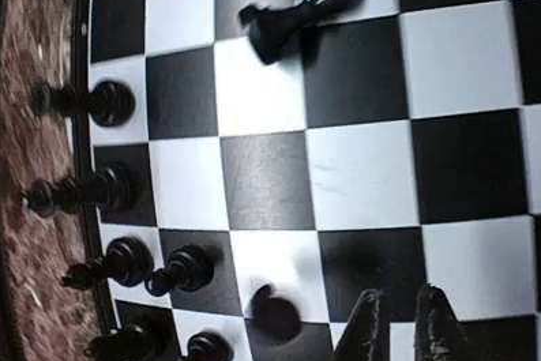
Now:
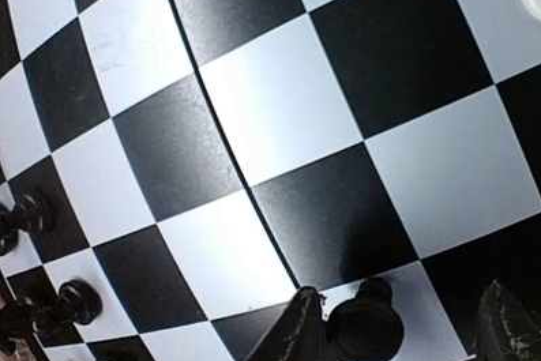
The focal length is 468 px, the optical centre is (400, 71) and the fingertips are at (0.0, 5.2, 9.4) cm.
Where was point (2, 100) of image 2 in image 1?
[180, 157]
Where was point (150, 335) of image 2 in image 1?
out of view
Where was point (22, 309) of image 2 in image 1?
[136, 340]
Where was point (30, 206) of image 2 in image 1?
[189, 265]
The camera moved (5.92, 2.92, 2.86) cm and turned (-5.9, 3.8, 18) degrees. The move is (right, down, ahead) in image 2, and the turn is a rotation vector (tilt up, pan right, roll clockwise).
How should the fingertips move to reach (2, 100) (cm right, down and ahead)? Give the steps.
In image 1: (180, 157)
Lens distortion: too large to triangulate
Depth by eye ~ 11.8 cm
Right of the camera ~ -13.4 cm
Down from the camera ~ 1.0 cm
From the fingertips = (right, down, depth) - fingertips = (-13.4, 1.0, 11.8) - (0.0, 5.2, 9.4) = (-13.4, -4.2, 2.4) cm
Is that point where the fingertips would close? no
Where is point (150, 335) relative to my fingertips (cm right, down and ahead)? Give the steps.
In image 1: out of view, so can't triangulate
Depth by eye ~ 11.6 cm
Right of the camera ~ -7.8 cm
Down from the camera ~ 8.3 cm
From the fingertips = (right, down, depth) - fingertips = (-7.8, 8.3, 11.6) - (0.0, 5.2, 9.4) = (-7.8, 3.1, 2.2) cm
Is that point where the fingertips would close? no
